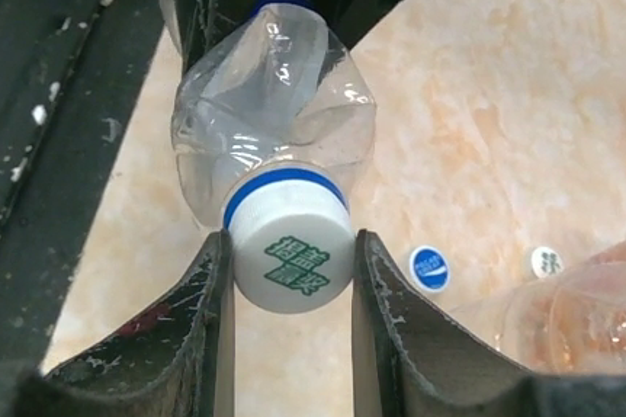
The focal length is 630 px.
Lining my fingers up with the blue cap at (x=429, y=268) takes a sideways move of 2.8 inches right.
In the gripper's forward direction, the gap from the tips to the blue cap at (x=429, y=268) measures 4.5 inches.
